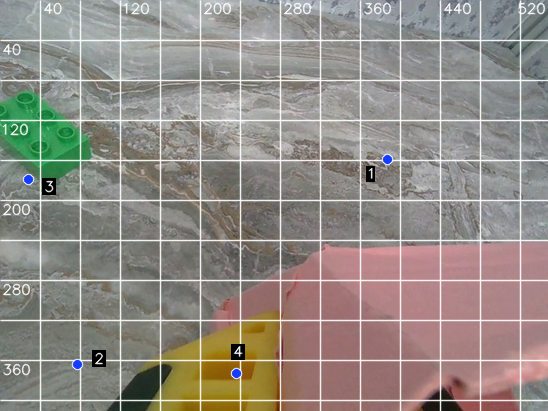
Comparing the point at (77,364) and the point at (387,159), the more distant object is the point at (387,159).
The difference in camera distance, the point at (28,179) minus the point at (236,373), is 122mm.
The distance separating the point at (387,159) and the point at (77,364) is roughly 277mm.
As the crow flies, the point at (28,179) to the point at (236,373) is 190mm.
